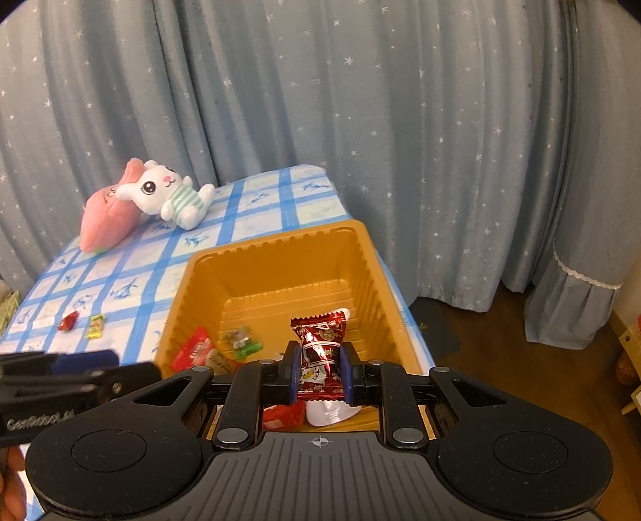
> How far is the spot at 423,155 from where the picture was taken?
86.5 cm
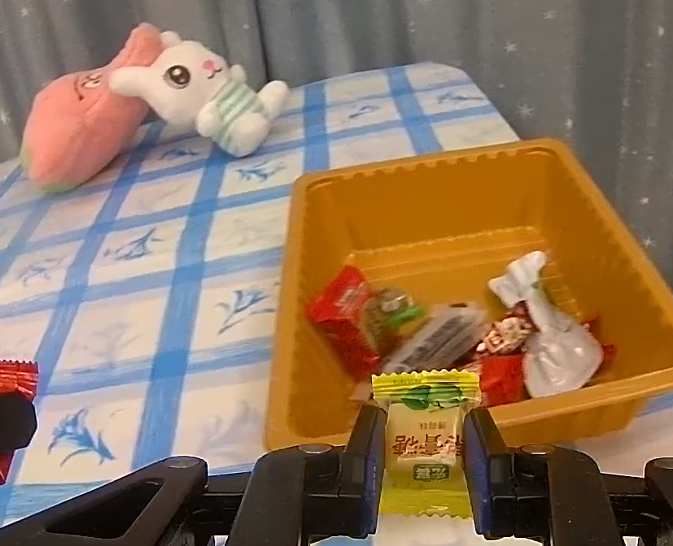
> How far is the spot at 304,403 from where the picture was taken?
30.3 cm
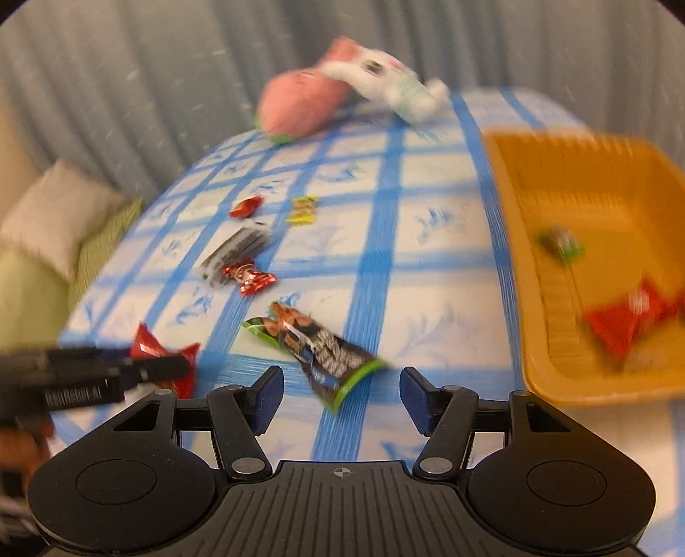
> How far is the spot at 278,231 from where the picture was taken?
34.6 cm
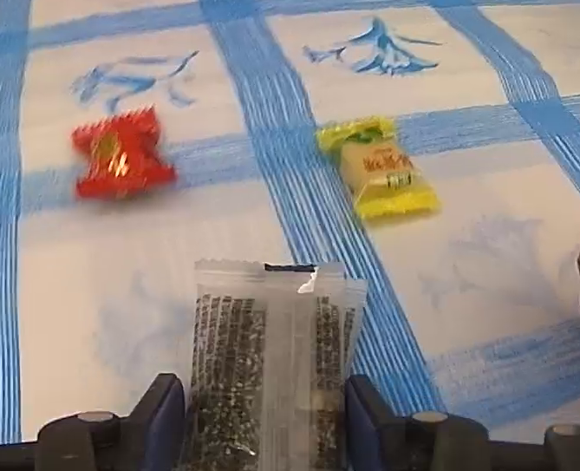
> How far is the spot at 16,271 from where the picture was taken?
19.5 cm
